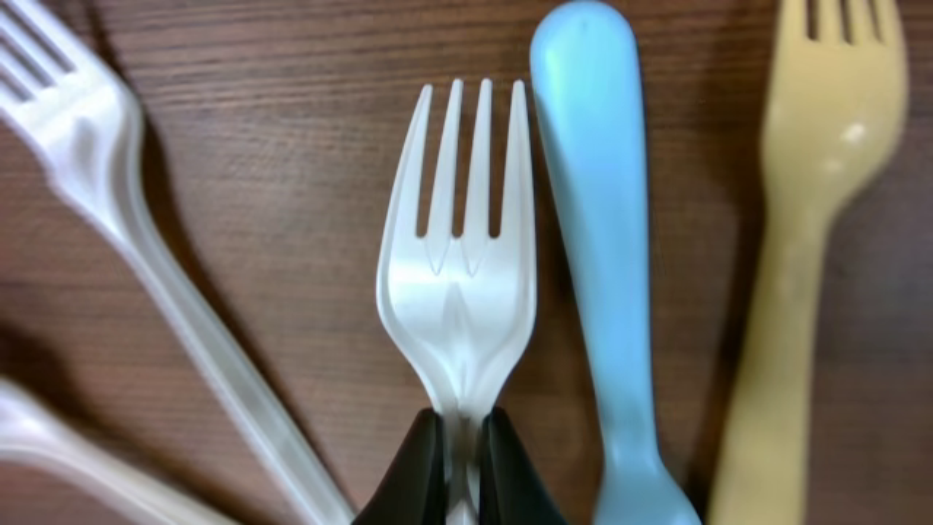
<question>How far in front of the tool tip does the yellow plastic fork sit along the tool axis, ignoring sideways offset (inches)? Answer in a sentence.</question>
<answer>That'd be 1.0 inches.</answer>
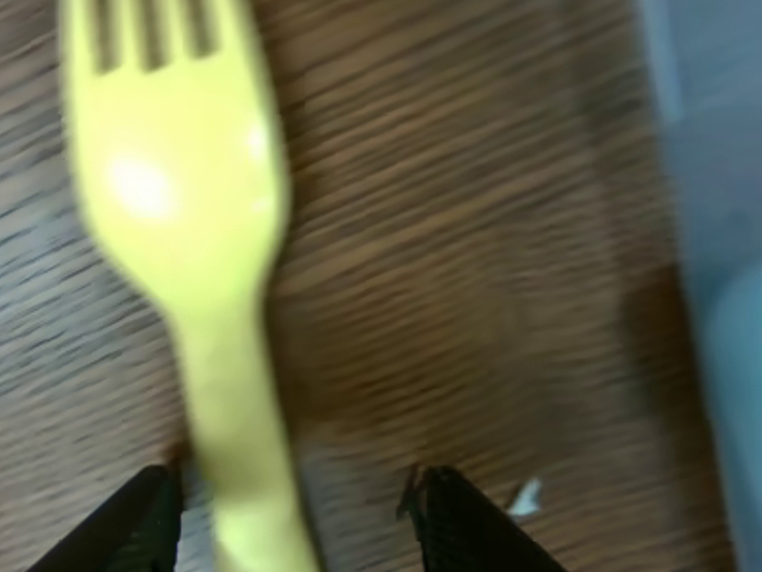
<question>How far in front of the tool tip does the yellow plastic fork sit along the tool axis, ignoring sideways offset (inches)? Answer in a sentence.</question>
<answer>That'd be 0.5 inches.</answer>
